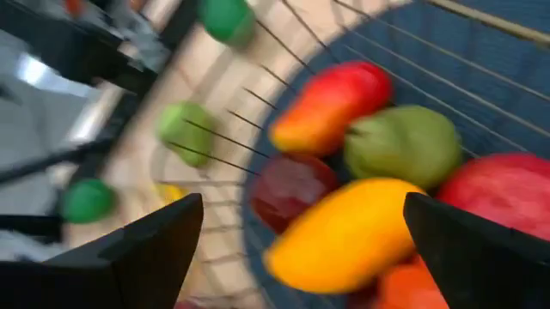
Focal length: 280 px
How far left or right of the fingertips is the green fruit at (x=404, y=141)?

7.4 centimeters to the right

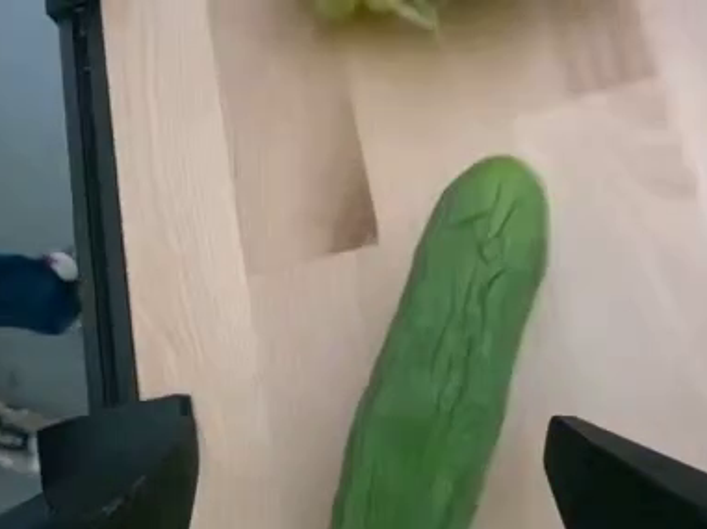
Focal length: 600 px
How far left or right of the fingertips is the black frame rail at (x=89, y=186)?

9.7 centimeters to the left

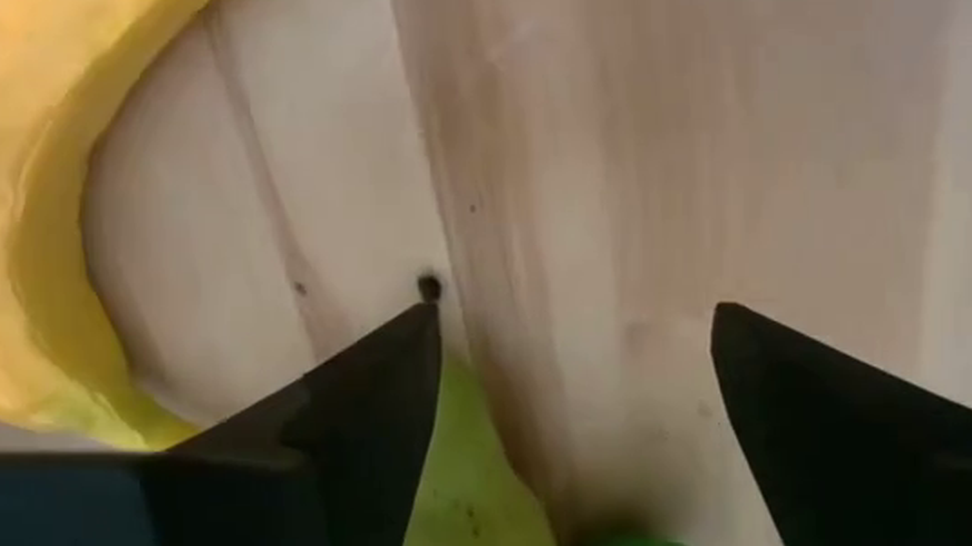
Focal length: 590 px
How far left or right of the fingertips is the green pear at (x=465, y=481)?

2.5 centimeters to the left

